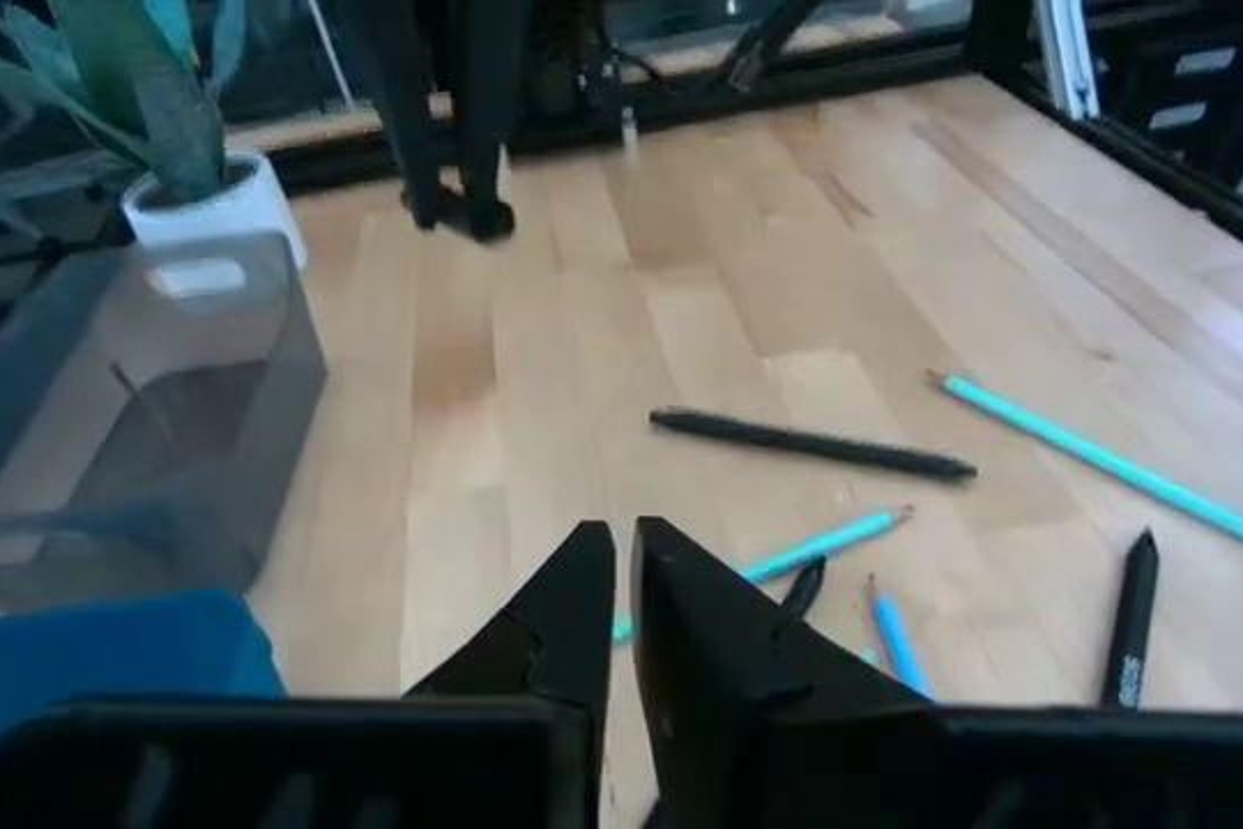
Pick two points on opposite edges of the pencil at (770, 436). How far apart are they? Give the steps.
Actual span ≈ 14.5 cm
Endpoints: (650, 414), (973, 473)
Span in the image = sqrt((973 - 650)^2 + (473 - 414)^2) = 328 px
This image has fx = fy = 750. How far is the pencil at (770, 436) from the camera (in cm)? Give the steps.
Depth = focal length * actual span / span in the image = 750 * 14.5 / 328 = 33.2 cm
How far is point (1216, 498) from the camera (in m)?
0.296
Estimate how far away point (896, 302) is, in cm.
41.3
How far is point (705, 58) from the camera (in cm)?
65.3
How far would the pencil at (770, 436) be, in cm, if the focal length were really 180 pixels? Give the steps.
Depth = focal length * actual span / span in the image = 180 * 14.5 / 328 = 8.0 cm
